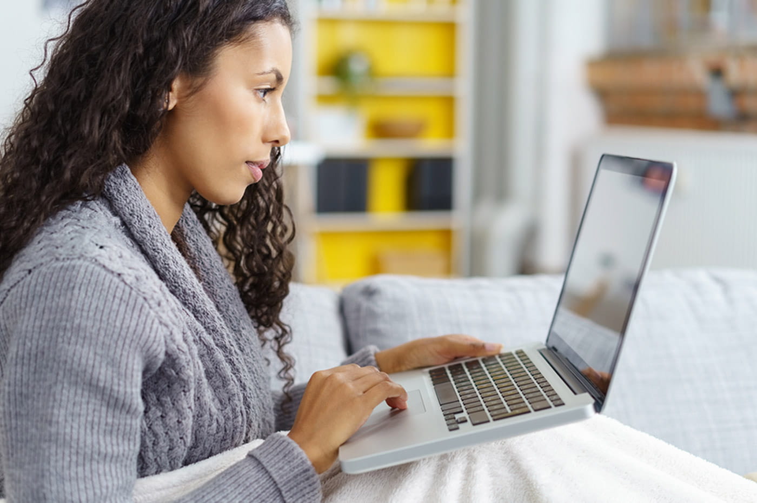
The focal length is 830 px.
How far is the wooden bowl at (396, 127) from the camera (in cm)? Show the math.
Opposite edges: (374, 128), (424, 128)
Physical size ≈ 25.8 cm
Apparent size = 424 − 374 = 50 px
Distance = focal length × physical size / apparent size = 830 × 25.8 / 50 = 428.3 cm
